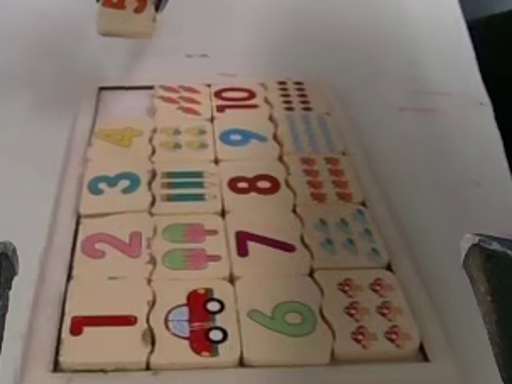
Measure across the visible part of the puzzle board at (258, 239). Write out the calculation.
Real span ≈ 13.1 cm
Edge pixels: (47, 246), (398, 235)
Span in the image = sqrt((398 - 47)^2 + (246 - 235)^2) = 351 px
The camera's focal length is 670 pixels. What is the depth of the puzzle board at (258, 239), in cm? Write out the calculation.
Distance from the camera = focal length * real span / span in the image = 670 * 13.1 / 351 = 25.0 cm
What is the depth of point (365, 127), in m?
0.323
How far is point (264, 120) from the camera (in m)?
0.316
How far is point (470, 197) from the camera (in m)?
0.277
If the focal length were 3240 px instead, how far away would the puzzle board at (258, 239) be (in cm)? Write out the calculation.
Distance from the camera = focal length * real span / span in the image = 3240 * 13.1 / 351 = 120.9 cm
